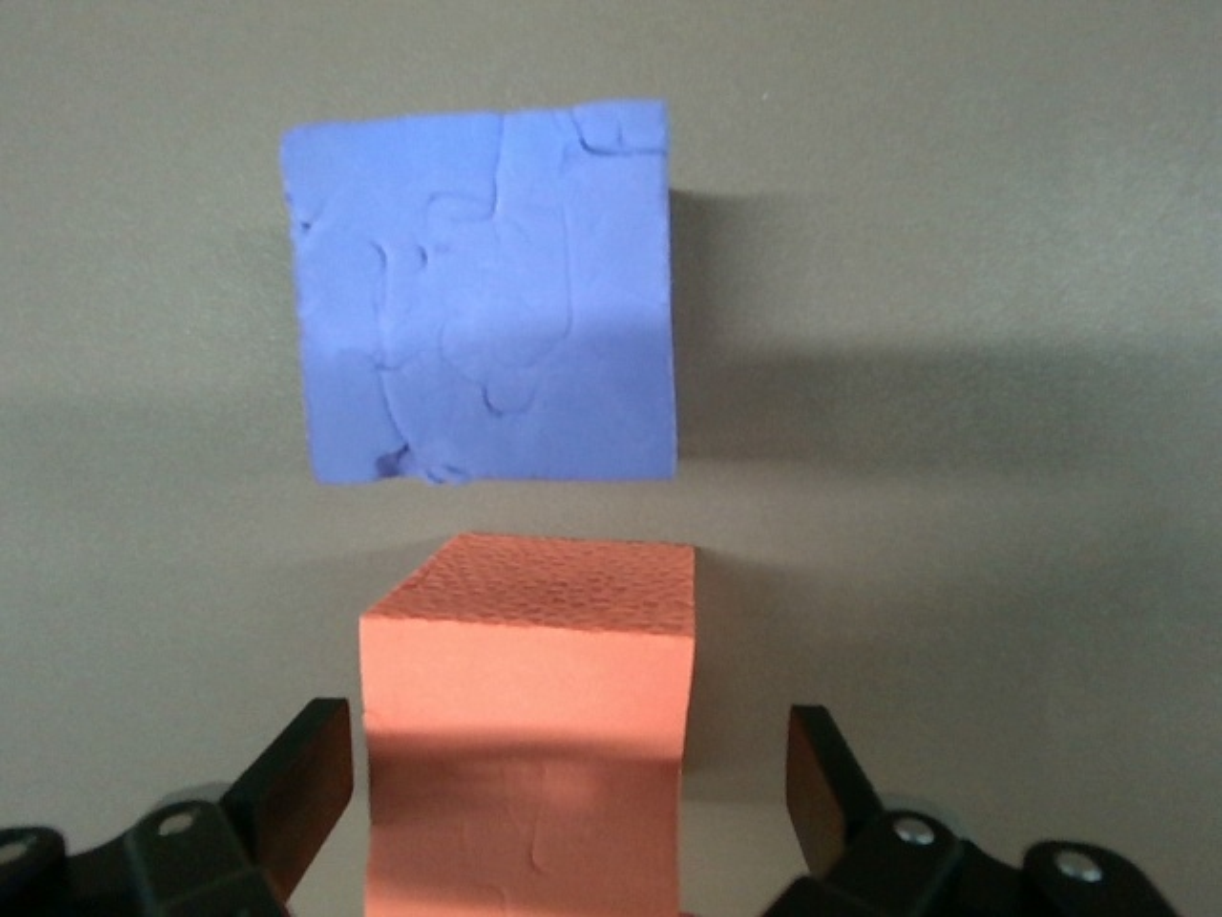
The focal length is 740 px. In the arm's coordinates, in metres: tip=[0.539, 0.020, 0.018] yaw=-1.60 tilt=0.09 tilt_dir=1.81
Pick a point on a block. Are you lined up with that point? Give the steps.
Block: pixel (527, 663)
Going straight down, the gripper lands at: (570, 746)
Gap right in the image ≈ -0.002 m
Gap up in the image ≈ 0.033 m
Image right, in the arm's axes = (cos(yaw), sin(yaw)) = (cos(-1.60), sin(-1.60)) = (-0.029, -1.000)
Image up, in the arm's axes = (-sin(yaw), cos(yaw)) = (1.000, -0.029)
Move = gap right · image right + gap up · image up = -0.002 · (-0.029, -1.000) + 0.033 · (1.000, -0.029) = (0.033, 0.001) m
Goal = tip + move = (0.539, 0.020) + (0.033, 0.001) = (0.572, 0.021) m
Length of the move = √(0.033² + 0.001²) = 0.033 m
Lined up (within 0.02 m)? 0.033 ≥ 0.02, so no
